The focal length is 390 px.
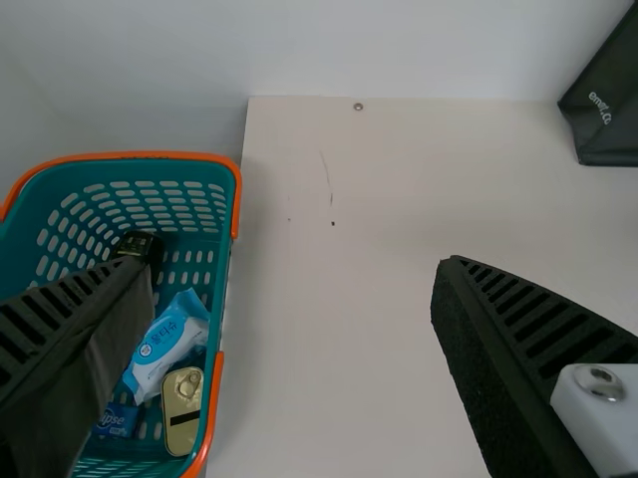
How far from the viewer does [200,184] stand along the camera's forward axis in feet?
1.756

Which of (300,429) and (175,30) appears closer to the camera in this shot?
(300,429)

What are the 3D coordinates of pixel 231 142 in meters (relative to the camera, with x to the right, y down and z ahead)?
(-0.157, -0.162, 0.697)

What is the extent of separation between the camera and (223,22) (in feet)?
1.657

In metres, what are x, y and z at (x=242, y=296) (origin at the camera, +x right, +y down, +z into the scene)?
(-0.090, 0.075, 0.459)

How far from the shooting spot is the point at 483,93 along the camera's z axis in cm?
60.0

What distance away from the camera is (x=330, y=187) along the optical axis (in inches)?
20.95

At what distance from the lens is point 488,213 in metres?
0.516

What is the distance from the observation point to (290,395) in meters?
0.409

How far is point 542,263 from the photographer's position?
0.484 m

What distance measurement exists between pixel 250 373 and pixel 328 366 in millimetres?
84

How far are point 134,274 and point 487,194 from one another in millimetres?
514

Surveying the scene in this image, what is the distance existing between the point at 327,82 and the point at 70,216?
41.1 cm

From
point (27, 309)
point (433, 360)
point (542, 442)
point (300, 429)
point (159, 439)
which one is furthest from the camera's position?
point (159, 439)

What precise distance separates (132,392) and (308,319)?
287mm

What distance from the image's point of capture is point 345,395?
0.410 m

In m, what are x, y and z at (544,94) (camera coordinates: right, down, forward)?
(0.352, -0.217, 0.601)

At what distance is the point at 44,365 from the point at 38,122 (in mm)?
680

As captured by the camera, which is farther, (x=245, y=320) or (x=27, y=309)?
(x=245, y=320)

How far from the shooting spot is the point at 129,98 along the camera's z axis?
2.001 ft

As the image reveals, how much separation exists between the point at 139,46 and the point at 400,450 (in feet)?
1.967

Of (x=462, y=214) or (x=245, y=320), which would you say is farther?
(x=462, y=214)

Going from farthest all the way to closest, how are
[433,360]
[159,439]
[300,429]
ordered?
[159,439]
[433,360]
[300,429]
